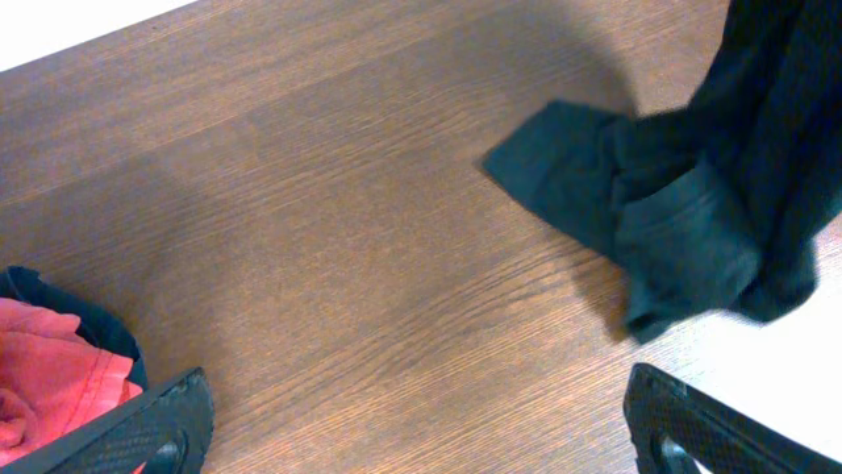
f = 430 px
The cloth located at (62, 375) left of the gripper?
yes
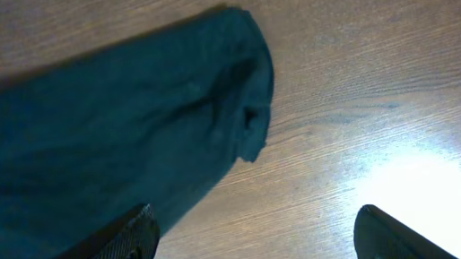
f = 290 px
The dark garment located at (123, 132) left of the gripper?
yes
